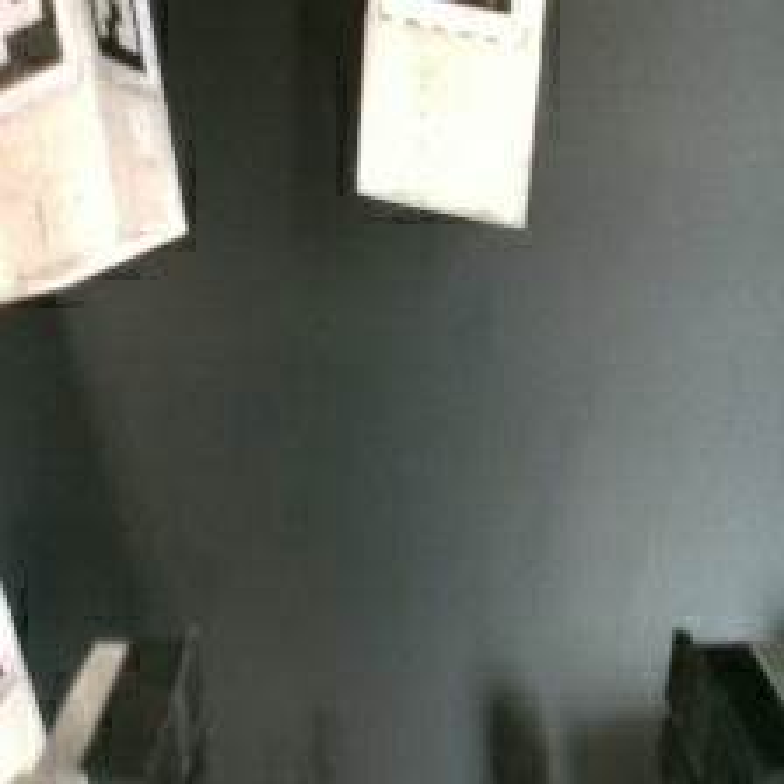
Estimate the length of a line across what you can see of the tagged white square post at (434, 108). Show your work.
Actual span ≈ 3.0 cm
Endpoints: (361, 105), (532, 114)
Span in pixels = √((532 - 361)² + (114 - 105)²) = 171 px
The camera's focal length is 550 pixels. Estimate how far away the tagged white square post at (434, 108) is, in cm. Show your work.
Distance = focal length × actual span / span in pixels = 550 × 3.0 / 171 = 9.6 cm
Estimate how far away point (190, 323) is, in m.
0.13
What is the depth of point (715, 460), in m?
0.13
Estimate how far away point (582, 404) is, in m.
0.13
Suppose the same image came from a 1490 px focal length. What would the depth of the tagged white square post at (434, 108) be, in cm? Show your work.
Distance = focal length × actual span / span in pixels = 1490 × 3.0 / 171 = 26.1 cm
